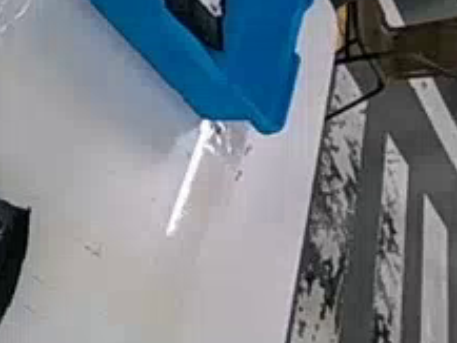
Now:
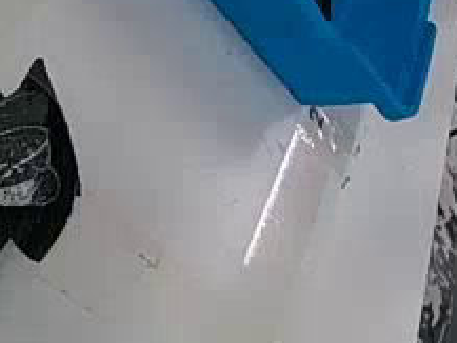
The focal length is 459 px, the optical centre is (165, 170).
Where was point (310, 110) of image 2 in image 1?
[210, 122]
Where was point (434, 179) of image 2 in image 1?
[310, 167]
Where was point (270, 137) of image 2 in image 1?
[179, 146]
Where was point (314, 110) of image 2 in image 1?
[213, 122]
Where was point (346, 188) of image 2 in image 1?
[239, 180]
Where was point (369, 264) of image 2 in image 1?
[257, 236]
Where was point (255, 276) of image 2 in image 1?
[171, 253]
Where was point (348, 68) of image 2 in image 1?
[232, 99]
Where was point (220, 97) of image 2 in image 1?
[139, 121]
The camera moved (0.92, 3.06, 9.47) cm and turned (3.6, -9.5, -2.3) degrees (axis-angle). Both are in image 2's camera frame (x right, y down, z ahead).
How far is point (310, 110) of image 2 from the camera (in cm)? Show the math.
In image 1: (210, 122)
Lens distortion: small
Without the rotation = (210, 122) rotated by (-3.6, 9.5, 2.3) degrees = (290, 153)
Disparity in y = 153 - 110 = 43 px
Pixels from centre = 153 - 170 = -17 px
Depth = (focal length * move down - pixels from centre * move ahead) / disparity = (459 * 3.06 - (-17) * 9.47) / 43 = (1404.54 - (-160.99)) / 43 = 1565.53 / 43 = 36.4 cm
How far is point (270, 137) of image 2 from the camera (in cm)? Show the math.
In image 1: (179, 146)
Lens distortion: small
Without the rotation = (179, 146) rotated by (-3.6, 9.5, 2.3) degrees = (257, 177)
Disparity in y = 177 - 137 = 40 px
Pixels from centre = 177 - 170 = 7 px
Depth = (focal length * move down - pixels from centre * move ahead) / disparity = (459 * 3.06 - 7 * 9.47) / 40 = (1404.54 - 66.29) / 40 = 1338.25 / 40 = 33.5 cm
